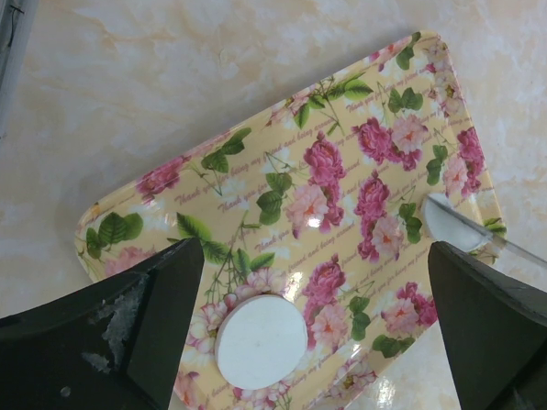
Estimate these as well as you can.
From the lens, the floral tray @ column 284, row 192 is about 266 millimeters away.
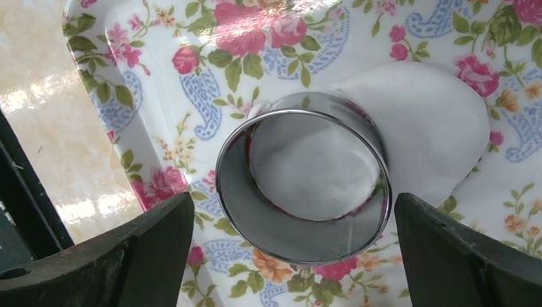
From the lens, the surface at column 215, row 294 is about 234 millimeters away.
